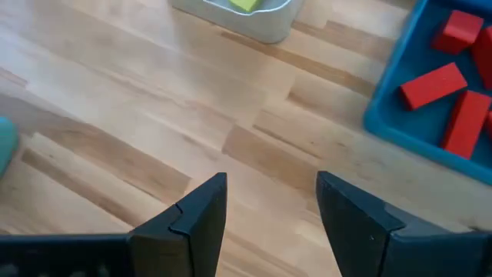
Suppose the image were accidentally flipped left-to-right. On which side of centre would the orange-red block at pixel (x=470, y=111) then be, right or left?
left
If this photo were rotated a quarter turn anticlockwise, which part would the dark red block at pixel (x=443, y=81) end up in, top or bottom?
top
